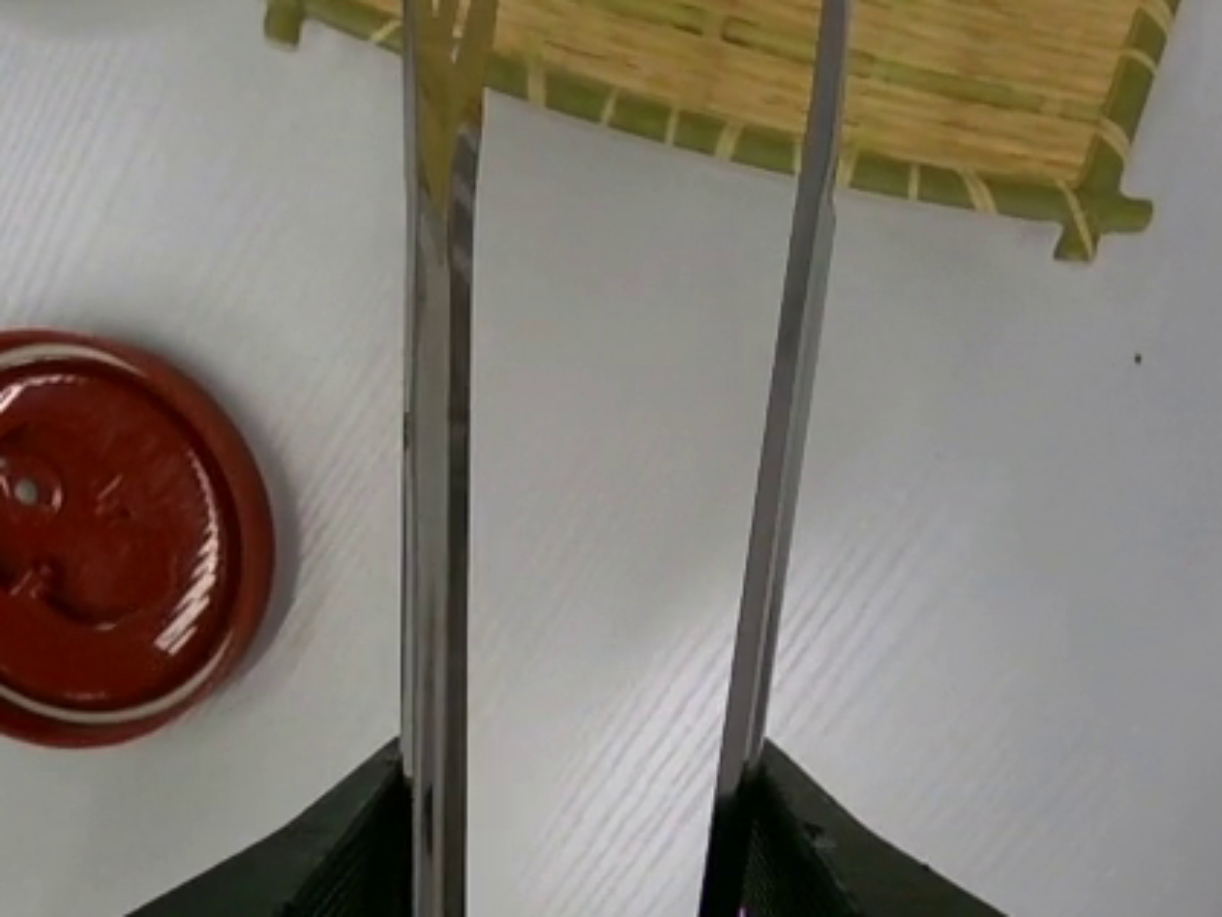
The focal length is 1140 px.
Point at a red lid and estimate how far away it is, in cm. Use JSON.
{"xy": [65, 526], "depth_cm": 32.4}
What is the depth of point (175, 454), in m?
0.311
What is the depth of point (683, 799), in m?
0.330
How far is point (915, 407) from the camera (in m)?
0.300
